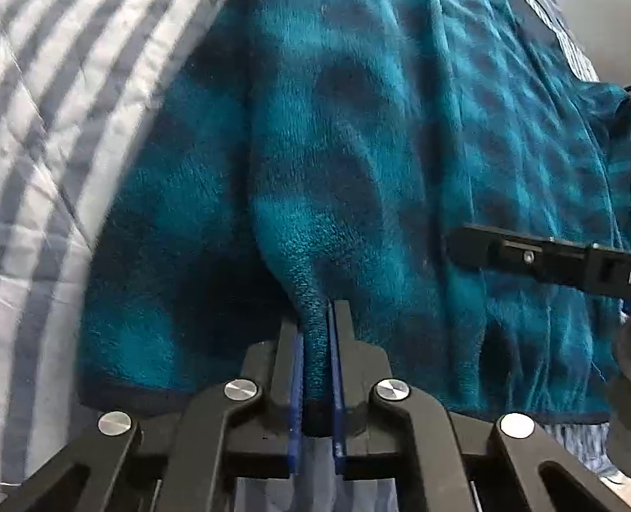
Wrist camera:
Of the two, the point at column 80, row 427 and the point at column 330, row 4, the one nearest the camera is the point at column 80, row 427.
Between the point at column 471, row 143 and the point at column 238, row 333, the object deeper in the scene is the point at column 471, row 143.
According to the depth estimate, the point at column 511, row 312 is 21.7 centimetres from the camera.
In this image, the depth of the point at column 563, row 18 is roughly 81.1 centimetres.
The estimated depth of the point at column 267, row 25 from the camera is 16.1 centimetres.
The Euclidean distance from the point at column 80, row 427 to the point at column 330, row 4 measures 22.0 centimetres.
